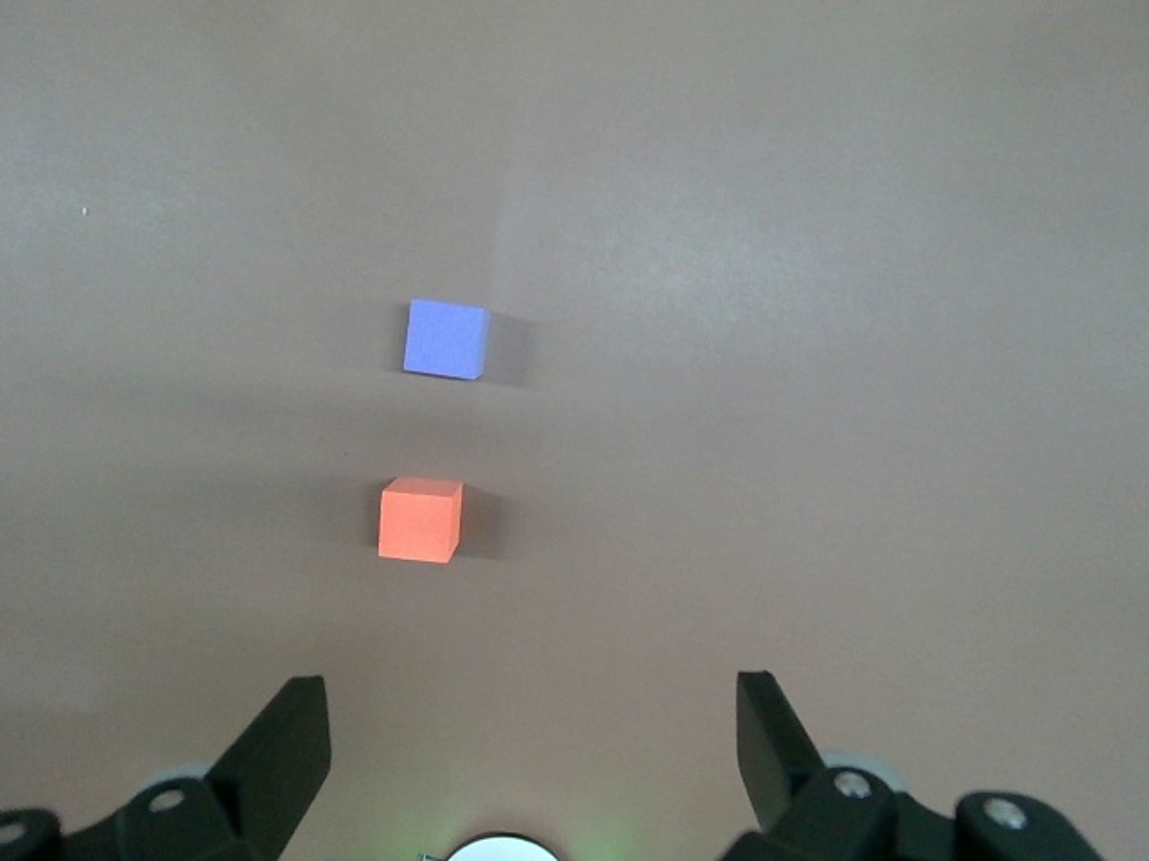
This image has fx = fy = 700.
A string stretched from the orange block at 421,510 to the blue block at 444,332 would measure 15.5 cm.
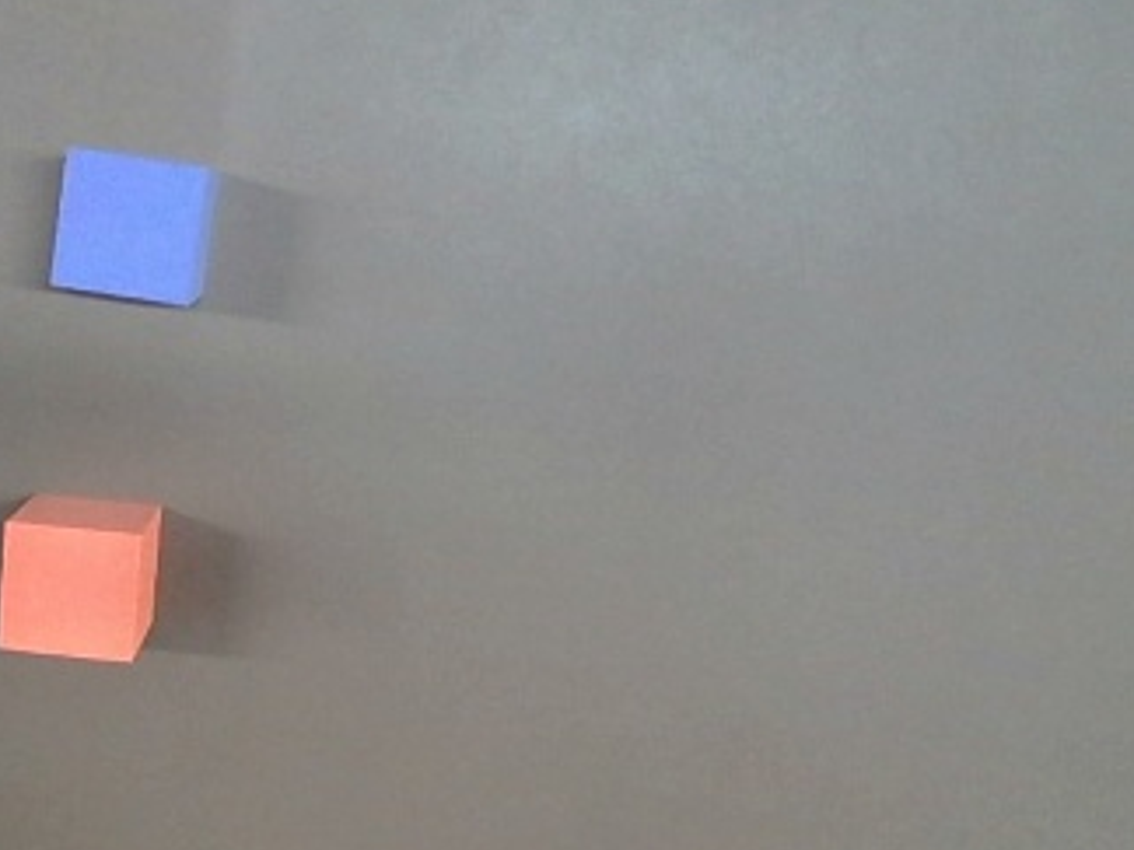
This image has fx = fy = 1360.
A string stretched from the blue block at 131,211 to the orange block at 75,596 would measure 17.3 cm.
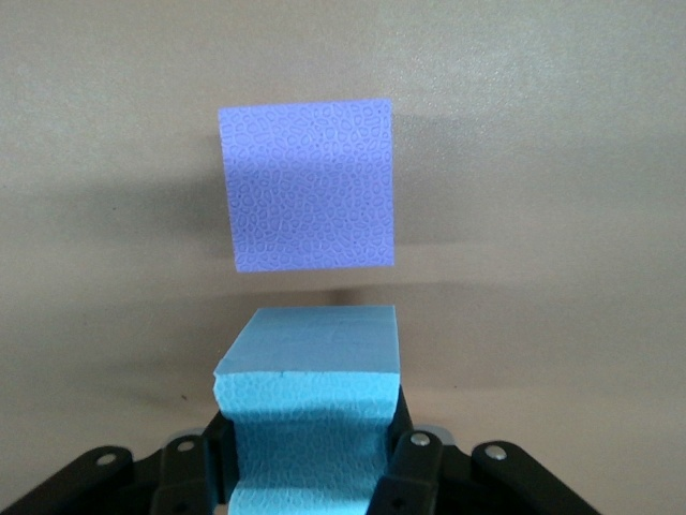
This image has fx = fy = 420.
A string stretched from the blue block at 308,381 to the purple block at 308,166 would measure 7.2 cm.
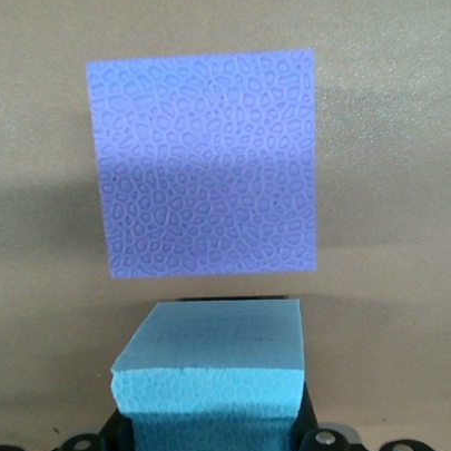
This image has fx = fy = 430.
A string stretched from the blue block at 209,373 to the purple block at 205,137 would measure 8.1 cm.
